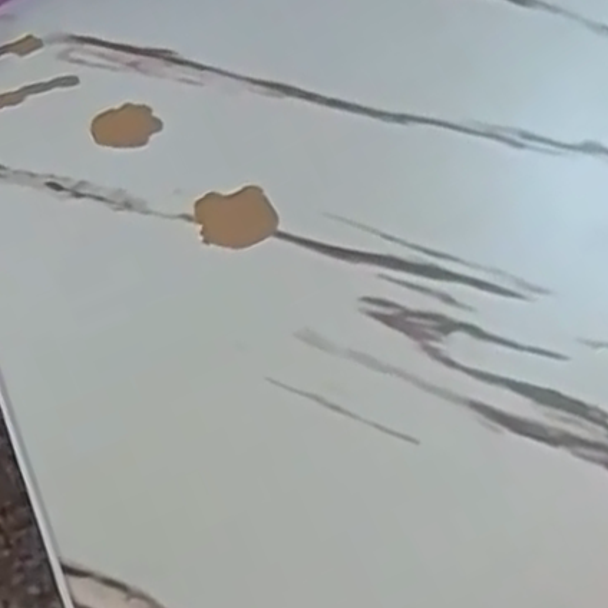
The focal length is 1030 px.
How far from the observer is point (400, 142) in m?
0.59

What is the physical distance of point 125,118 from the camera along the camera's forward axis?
607 millimetres

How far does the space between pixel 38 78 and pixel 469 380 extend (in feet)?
1.10

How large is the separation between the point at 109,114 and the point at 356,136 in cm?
14.9

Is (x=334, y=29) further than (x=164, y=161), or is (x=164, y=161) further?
(x=334, y=29)

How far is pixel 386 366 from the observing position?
49.5cm

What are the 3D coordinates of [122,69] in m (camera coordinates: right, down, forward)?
(-0.115, -0.149, 0.636)

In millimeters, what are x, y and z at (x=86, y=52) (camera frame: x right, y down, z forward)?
(-142, -165, 651)

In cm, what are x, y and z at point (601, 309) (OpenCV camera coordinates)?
(14.2, 0.1, 52.1)

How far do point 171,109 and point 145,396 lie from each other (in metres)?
0.21

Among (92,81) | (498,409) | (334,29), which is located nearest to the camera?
(498,409)

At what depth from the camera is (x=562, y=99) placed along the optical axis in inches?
26.65

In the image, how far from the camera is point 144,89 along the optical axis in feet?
2.05

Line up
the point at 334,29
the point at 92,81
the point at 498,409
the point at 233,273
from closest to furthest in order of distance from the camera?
1. the point at 498,409
2. the point at 233,273
3. the point at 92,81
4. the point at 334,29

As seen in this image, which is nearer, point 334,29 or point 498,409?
point 498,409

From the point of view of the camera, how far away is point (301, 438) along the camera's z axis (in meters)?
0.47

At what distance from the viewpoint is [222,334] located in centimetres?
50.2

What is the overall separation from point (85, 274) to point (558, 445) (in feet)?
0.81

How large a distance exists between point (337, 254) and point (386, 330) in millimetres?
56

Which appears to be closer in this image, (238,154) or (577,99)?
(238,154)

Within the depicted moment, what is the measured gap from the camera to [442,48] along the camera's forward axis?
0.71 m

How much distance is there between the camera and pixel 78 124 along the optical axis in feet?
1.98

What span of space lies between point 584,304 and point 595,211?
6.6cm
